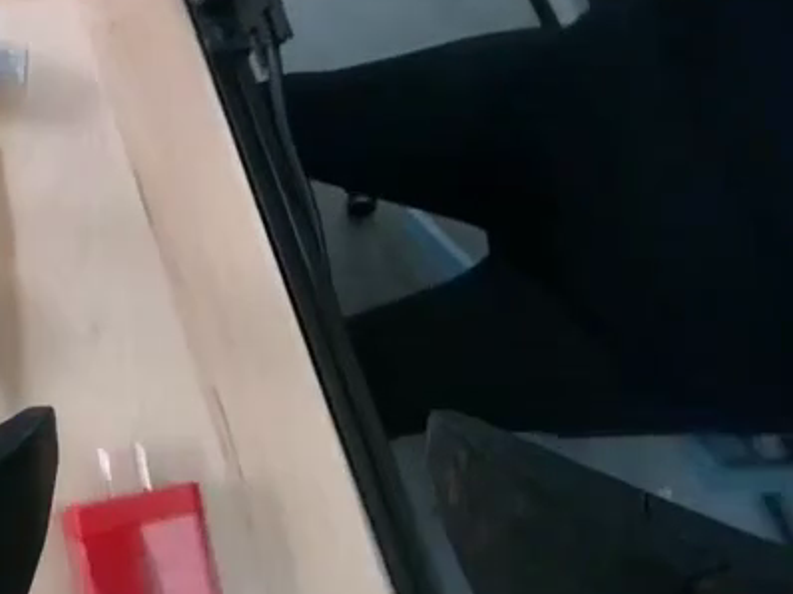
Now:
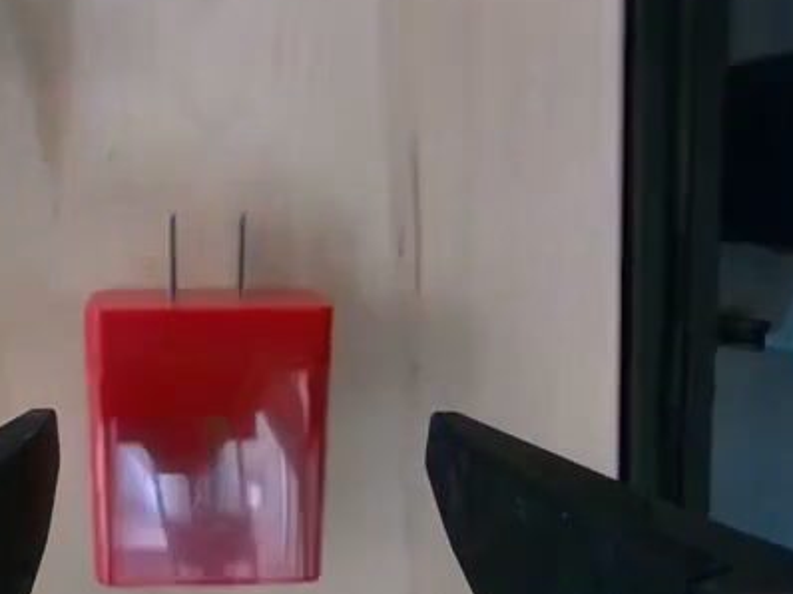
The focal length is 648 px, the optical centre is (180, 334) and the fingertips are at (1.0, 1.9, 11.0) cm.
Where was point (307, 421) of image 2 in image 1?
[200, 550]
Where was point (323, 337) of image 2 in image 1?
[197, 500]
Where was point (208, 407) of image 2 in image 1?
[145, 554]
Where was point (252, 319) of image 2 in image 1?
[156, 496]
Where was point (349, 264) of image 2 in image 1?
[201, 467]
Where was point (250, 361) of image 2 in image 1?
[161, 520]
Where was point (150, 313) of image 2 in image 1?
[106, 504]
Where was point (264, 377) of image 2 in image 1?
[171, 528]
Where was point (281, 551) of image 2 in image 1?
out of view
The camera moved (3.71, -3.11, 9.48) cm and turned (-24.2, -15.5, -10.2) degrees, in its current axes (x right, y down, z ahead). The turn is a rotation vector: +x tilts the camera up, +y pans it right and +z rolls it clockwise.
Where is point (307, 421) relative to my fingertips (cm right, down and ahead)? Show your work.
Match in image 1: (200, 550)
Lens distortion: small
Without the rotation = (200, 550) rotated by (24.2, 15.5, 10.2) degrees = (363, 287)
Shift in y = 287 − 421 = -134 px
Pixels from centre = 287 − 334 = -47 px
Depth = (focal length × move down − pixels from centre × move ahead) / shift = (648 × (-3.11) − (-47) × 9.48) / (-134) = (-2015.28 − (-445.56)) / (-134) = -1569.72 / (-134) = 11.7 cm
Right of the camera = (x − centre x) × depth / focal length = (307 − 180) × 11.7 / 648 = 2.3 cm
Down from the camera = (y − centre y) × depth / focal length = (421 − 334) × 11.7 / 648 = 1.6 cm
From the fingertips = (right, down, depth) − fingertips = (2.3, 1.6, 11.7) − (1.0, 1.9, 11.0) = (1.3, -0.3, 0.7) cm
If I closed now, would that point be between the fingertips? maybe
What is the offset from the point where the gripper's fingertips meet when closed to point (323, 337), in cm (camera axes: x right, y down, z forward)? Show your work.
Match in image 1: (197, 500)
Lens distortion: small
Without the rotation = (197, 500) rotated by (24.2, 15.5, 10.2) degrees = (372, 239)
Shift in y = 239 − 337 = -98 px
Pixels from centre = 239 − 334 = -95 px
Depth = (focal length × move down − pixels from centre × move ahead) / shift = (648 × (-3.11) − (-95) × 9.48) / (-98) = (-2015.28 − (-900.6)) / (-98) = -1114.68 / (-98) = 11.4 cm
Right of the camera = (x − centre x) × depth / focal length = (323 − 180) × 11.4 / 648 = 2.5 cm
Down from the camera = (y − centre y) × depth / focal length = (337 − 334) × 11.4 / 648 = 0.1 cm
From the fingertips = (right, down, depth) − fingertips = (2.5, 0.1, 11.4) − (1.0, 1.9, 11.0) = (1.5, -1.8, 0.4) cm
If I closed now, would that point be between the fingertips? maybe
